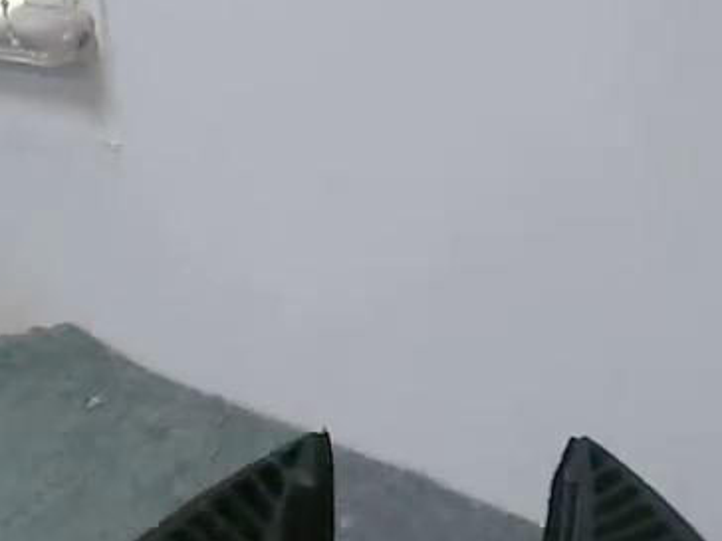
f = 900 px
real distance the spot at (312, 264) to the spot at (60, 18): 8.1 inches
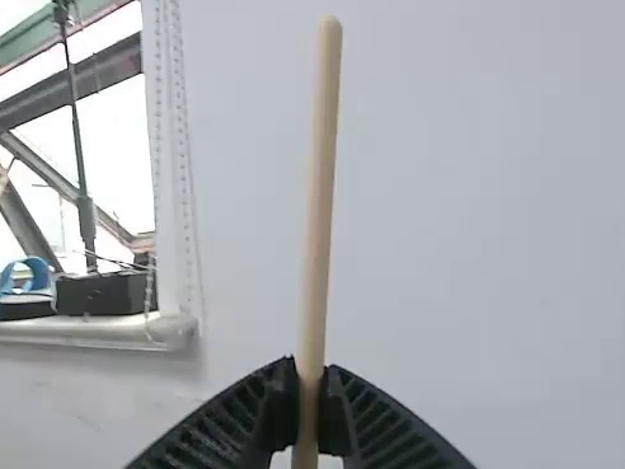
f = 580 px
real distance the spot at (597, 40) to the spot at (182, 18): 15.1 inches
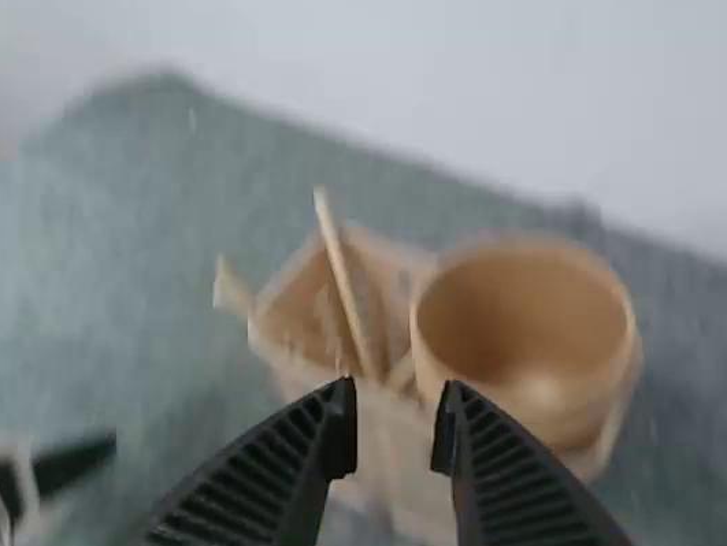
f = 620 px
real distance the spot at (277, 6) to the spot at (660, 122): 12.5 inches
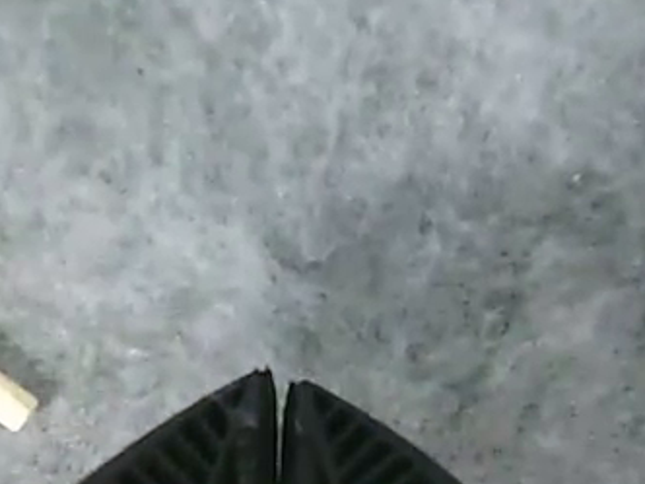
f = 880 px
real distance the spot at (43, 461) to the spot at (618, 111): 3.8 inches
